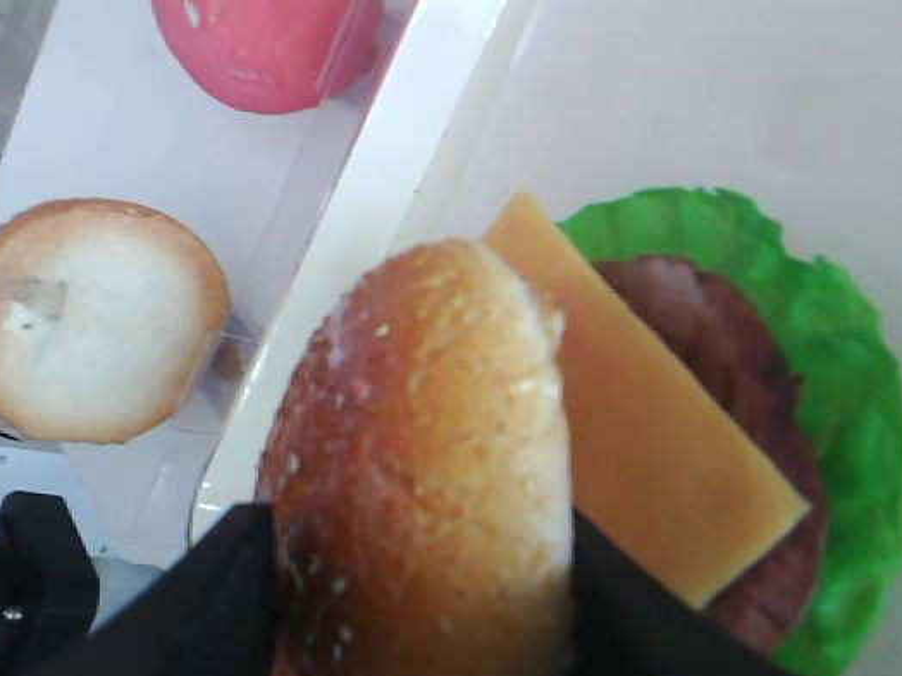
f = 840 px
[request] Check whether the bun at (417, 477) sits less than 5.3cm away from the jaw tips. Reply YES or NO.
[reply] YES
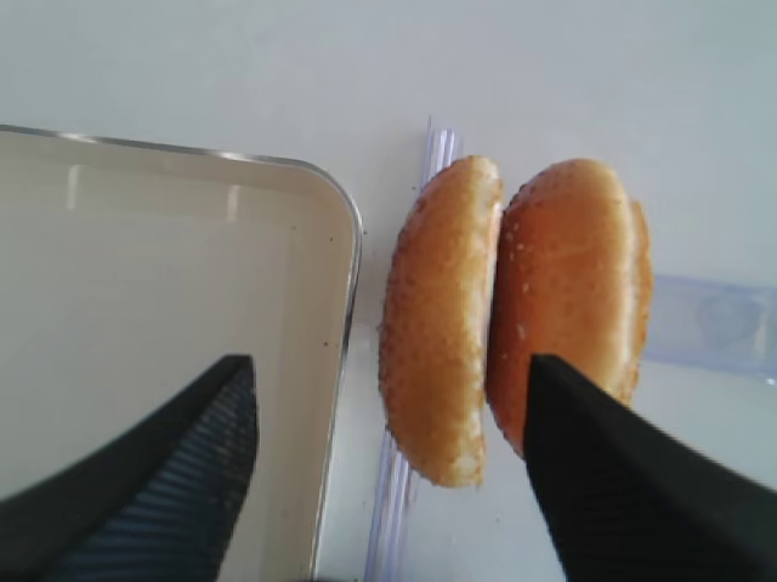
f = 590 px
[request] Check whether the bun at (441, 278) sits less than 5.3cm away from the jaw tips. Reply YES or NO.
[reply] YES
